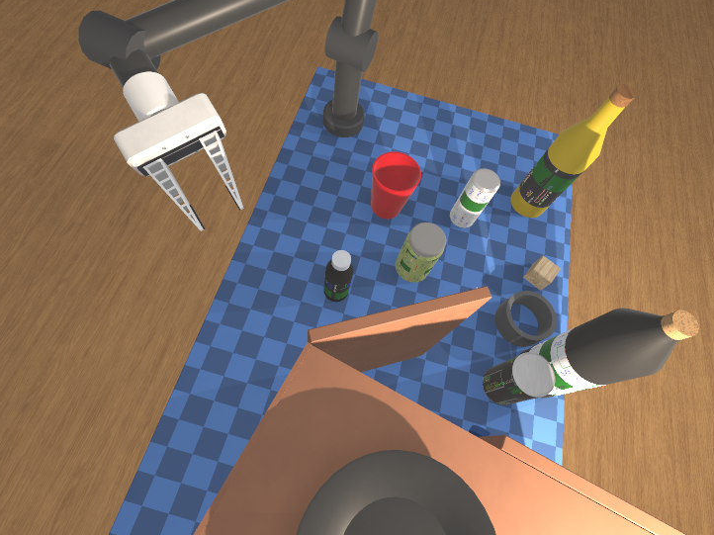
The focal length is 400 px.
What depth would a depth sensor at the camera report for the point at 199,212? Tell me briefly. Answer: Close to 1.79 m.
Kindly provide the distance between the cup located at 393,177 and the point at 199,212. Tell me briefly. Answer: Looks like 1.26 m.
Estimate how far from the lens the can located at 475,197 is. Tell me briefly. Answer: It's 0.74 m away.
